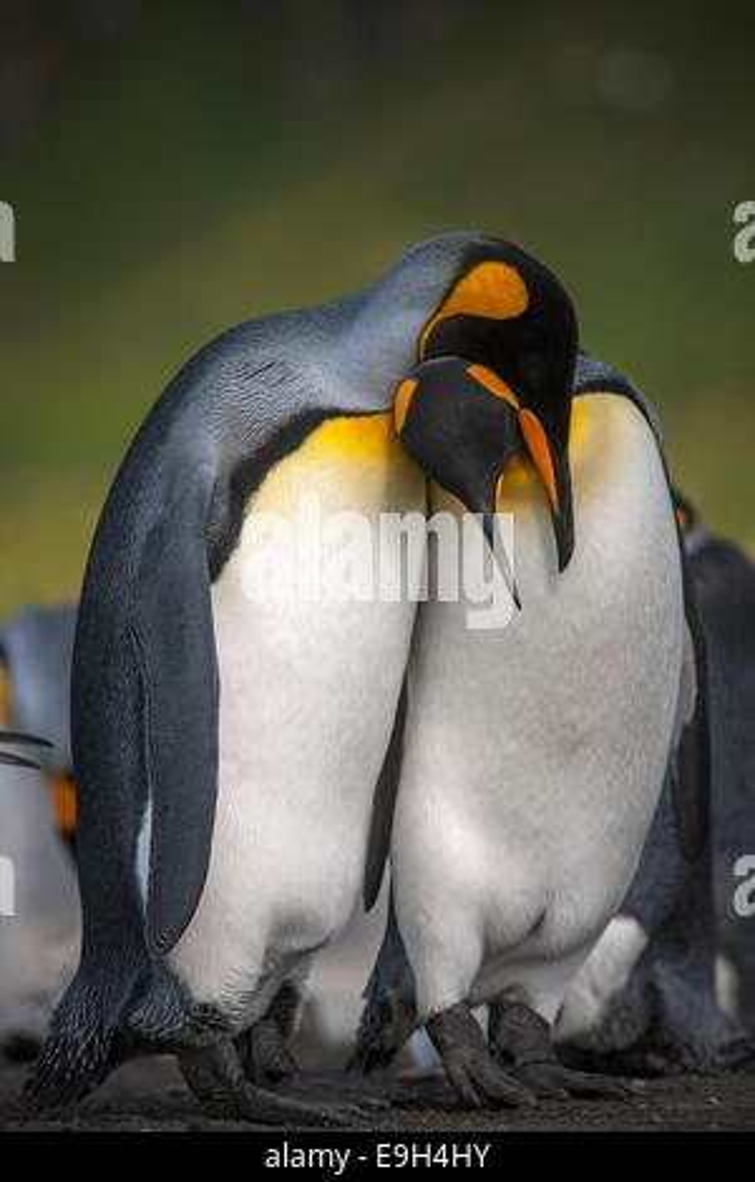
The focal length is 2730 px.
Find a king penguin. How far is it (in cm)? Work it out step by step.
Position in the image: (242, 687)
Endpoints: (159, 1049), (416, 250)
Span in pixels = √((416 − 159)² + (1049 − 250)²) = 839 px
Physical span ≈ 73.0 cm
Depth = focal length × physical span ÷ span in pixels = 2730 × 73.0 ÷ 839 = 237.5 cm
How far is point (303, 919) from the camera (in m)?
2.369
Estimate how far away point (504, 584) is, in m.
2.424
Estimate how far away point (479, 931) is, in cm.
245.5
